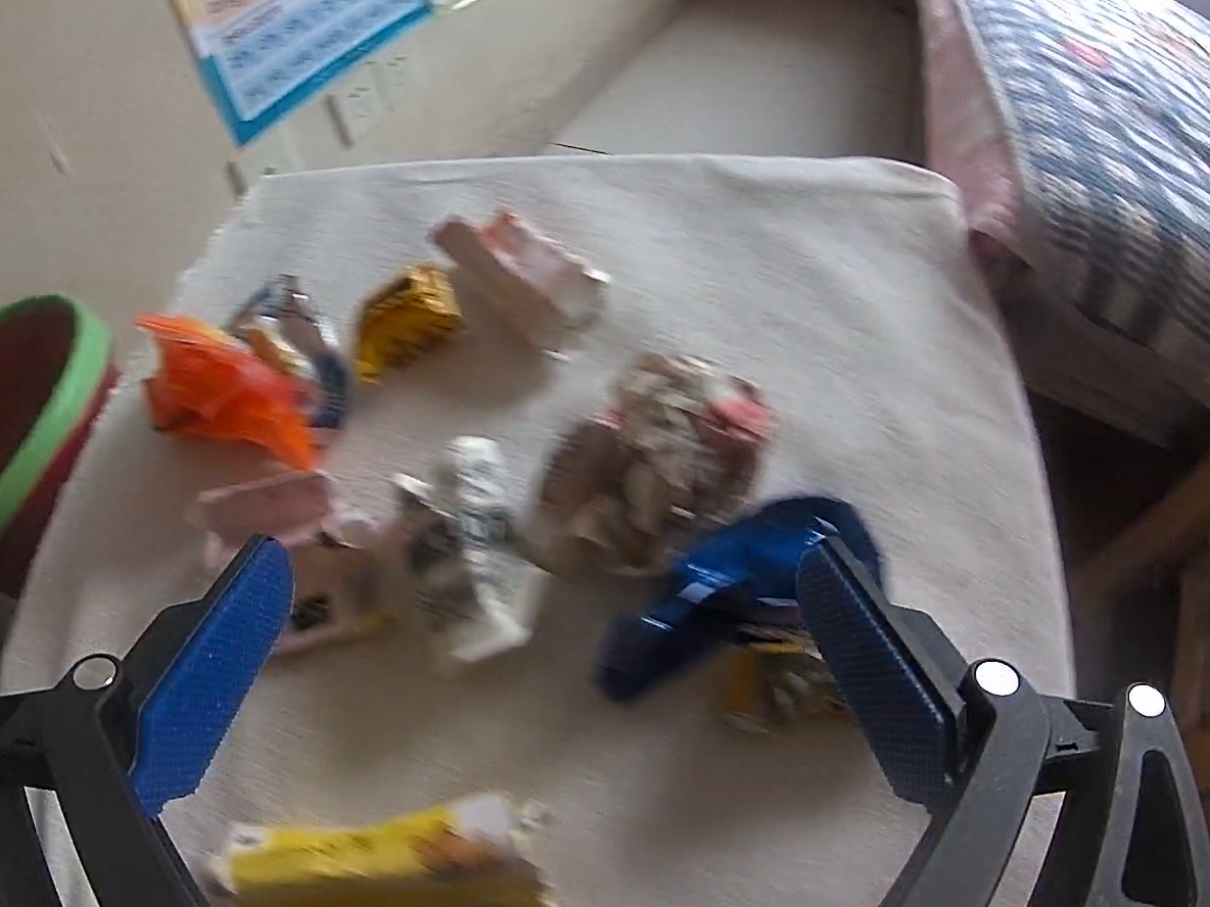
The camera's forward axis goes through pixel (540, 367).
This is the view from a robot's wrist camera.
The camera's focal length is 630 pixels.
Prompt: Write the position of the crumpled paper ball relative to the camera as x, y, z, in cm, using the axes x right, y down, z forward.
Response: 3.8, 3.3, 21.1

